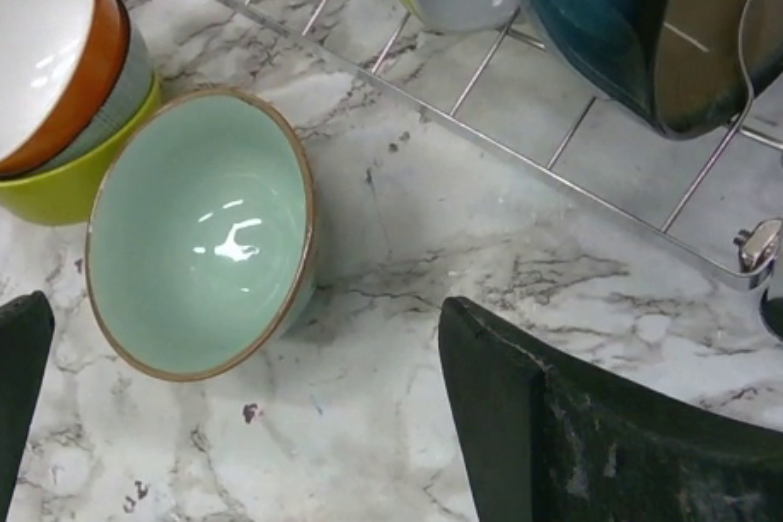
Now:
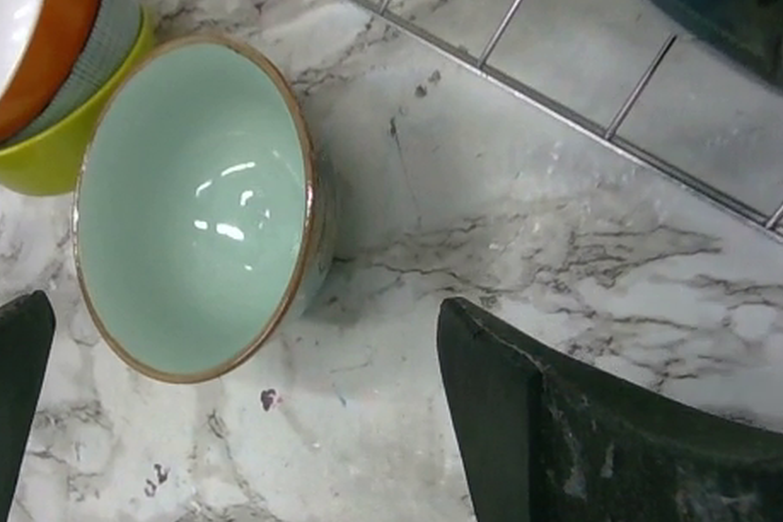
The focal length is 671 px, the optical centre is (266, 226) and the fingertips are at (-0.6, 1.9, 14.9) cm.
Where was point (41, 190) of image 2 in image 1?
[46, 220]
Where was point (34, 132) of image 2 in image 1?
[54, 166]
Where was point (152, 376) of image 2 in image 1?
[152, 374]
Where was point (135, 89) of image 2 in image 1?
[155, 130]
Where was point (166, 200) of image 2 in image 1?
[169, 227]
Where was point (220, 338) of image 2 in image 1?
[215, 346]
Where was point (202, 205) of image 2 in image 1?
[202, 234]
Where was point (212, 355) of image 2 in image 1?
[207, 360]
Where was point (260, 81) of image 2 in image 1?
[267, 127]
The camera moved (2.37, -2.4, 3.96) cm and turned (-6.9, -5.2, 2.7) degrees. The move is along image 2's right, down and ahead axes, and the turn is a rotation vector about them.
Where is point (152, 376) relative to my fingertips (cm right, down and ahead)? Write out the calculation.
In image 1: (152, 374)
Lens distortion: small
Without the rotation = (152, 374) rotated by (6.9, 5.2, -2.7) degrees = (220, 294)
Disparity in y = 294 - 376 = -82 px
Pixels from centre = 294 - 226 = 68 px
Depth = (focal length × move down - pixels from centre × move ahead) / disparity = (671 × (-2.4) - 68 × 3.96) / (-82) = (-1610.4 - 269.28) / (-82) = -1879.68 / (-82) = 22.9 cm
Right of the camera = (x - centre x) × depth / focal length = (152 - 266) × 22.9 / 671 = -3.9 cm
Down from the camera = (y - centre y) × depth / focal length = (376 - 226) × 22.9 / 671 = 5.1 cm
Offset = (right, down, depth) - fingertips = (-3.9, 5.1, 22.9) - (-0.6, 1.9, 14.9) = (-3.3, 3.2, 8.0) cm
Would closing now pinch that exact spot? no
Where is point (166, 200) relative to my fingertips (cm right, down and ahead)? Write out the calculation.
In image 1: (169, 227)
Lens distortion: small
Without the rotation = (169, 227) rotated by (6.9, 5.2, -2.7) degrees = (228, 149)
Disparity in x = 228 - 166 = 62 px
Pixels from centre = 228 - 266 = -38 px
Depth = (focal length × move right - pixels from centre × move ahead) / disparity = (671 × 2.37 - (-38) × 3.96) / 62 = (1590.27 - (-150.48)) / 62 = 1740.75 / 62 = 28.1 cm
Right of the camera = (x - centre x) × depth / focal length = (166 - 266) × 28.1 / 671 = -4.2 cm
Down from the camera = (y - centre y) × depth / focal length = (200 - 226) × 28.1 / 671 = -1.1 cm
Offset = (right, down, depth) - fingertips = (-4.2, -1.1, 28.1) - (-0.6, 1.9, 14.9) = (-3.6, -3.0, 13.2) cm
Would closing now pinch that exact spot? no
